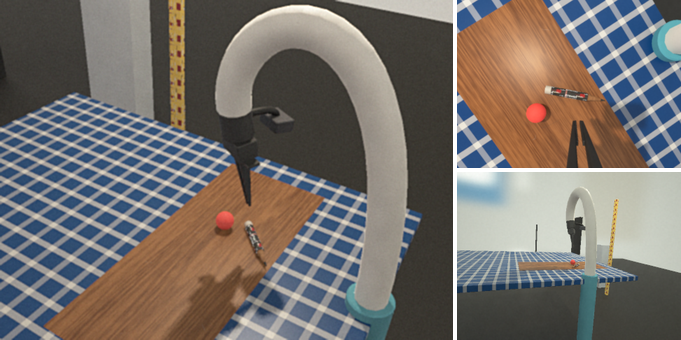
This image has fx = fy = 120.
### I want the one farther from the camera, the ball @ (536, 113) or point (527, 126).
point (527, 126)

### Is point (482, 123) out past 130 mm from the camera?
yep

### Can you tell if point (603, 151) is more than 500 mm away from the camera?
nope

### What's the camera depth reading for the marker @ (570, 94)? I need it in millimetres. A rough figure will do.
255

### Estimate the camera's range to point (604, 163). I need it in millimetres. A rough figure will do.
279

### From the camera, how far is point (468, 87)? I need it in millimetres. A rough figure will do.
265

